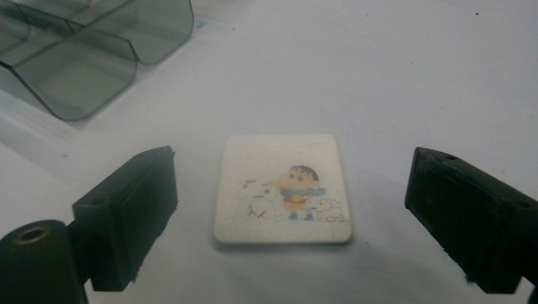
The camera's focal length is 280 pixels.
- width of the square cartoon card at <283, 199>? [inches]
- 2.3in
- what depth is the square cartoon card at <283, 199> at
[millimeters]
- 129mm
